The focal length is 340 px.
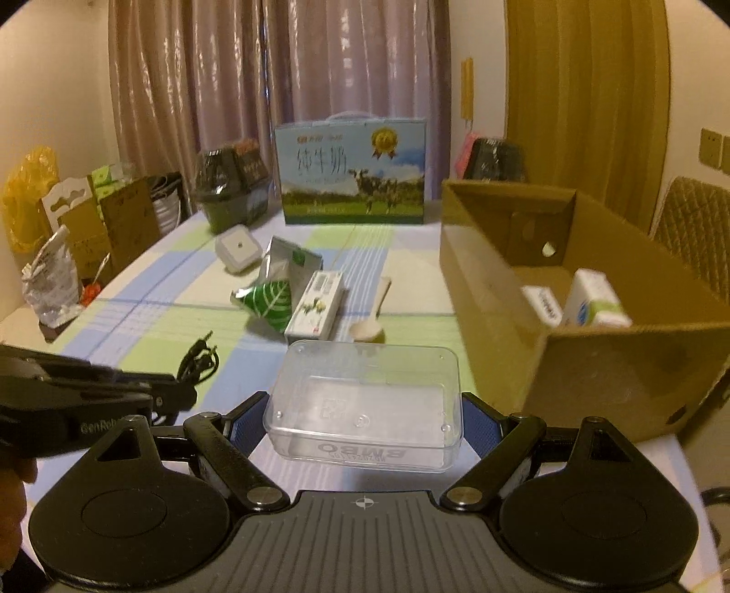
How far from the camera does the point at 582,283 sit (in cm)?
20.6

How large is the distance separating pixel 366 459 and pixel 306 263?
36.5 cm

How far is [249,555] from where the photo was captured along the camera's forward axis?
40mm

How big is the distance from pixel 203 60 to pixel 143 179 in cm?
66.5

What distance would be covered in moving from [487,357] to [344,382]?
0.159 metres

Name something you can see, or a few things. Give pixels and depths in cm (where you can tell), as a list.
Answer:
- clear tub [365, 402]
- box [589, 365]: 16.2 cm

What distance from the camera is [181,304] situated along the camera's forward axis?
0.438 meters

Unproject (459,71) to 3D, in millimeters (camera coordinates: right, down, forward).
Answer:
(354, -908, 1001)

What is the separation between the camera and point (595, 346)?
154mm

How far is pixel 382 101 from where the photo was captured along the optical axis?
4.261 ft

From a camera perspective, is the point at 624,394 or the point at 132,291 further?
the point at 132,291

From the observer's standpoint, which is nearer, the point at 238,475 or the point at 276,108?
the point at 238,475

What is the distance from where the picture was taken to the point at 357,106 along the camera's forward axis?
1.326m

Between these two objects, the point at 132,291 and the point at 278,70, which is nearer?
the point at 132,291

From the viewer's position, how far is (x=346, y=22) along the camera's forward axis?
1.094m

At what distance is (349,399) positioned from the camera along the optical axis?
129 millimetres

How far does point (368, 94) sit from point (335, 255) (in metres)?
1.161

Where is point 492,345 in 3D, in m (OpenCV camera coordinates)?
(0.096, 0.023, 0.240)
